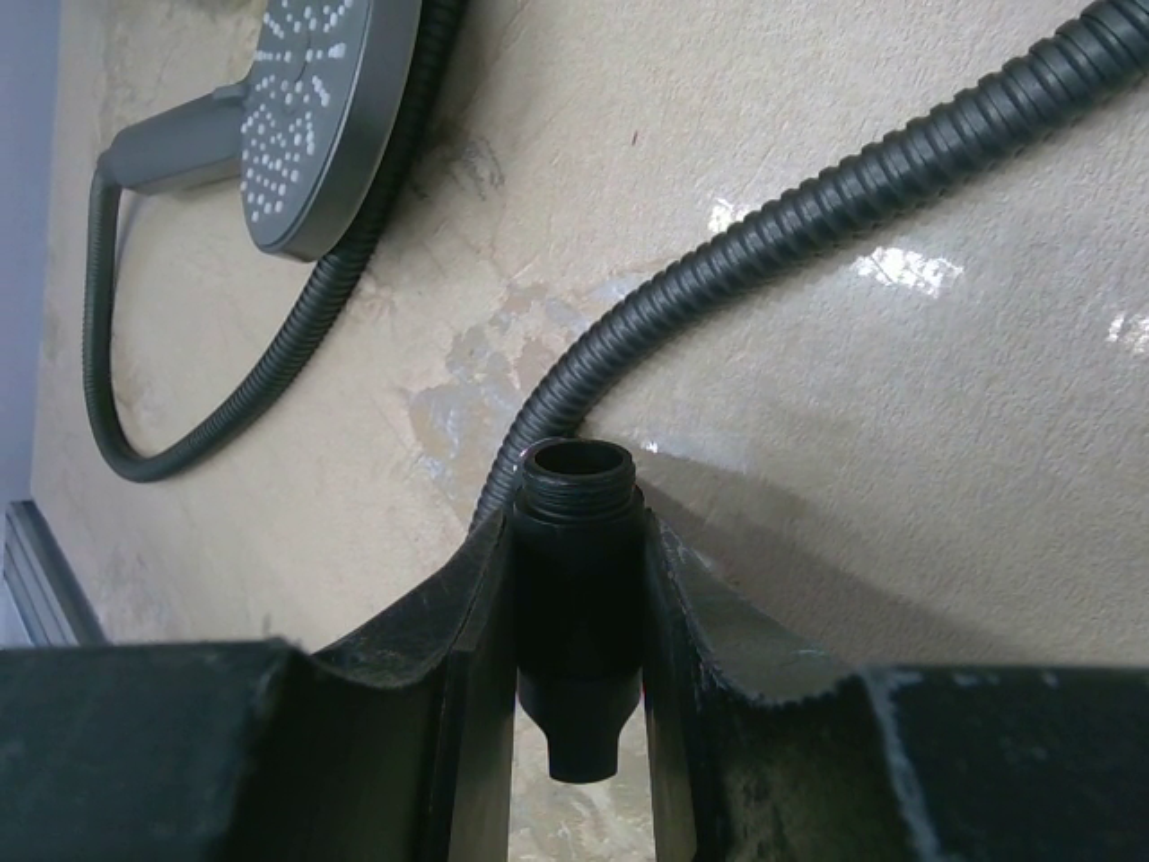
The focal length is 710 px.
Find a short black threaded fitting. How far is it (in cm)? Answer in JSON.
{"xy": [578, 618], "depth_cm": 12.4}
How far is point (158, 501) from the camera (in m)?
0.39
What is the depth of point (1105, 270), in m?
0.11
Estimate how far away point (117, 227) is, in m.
0.41
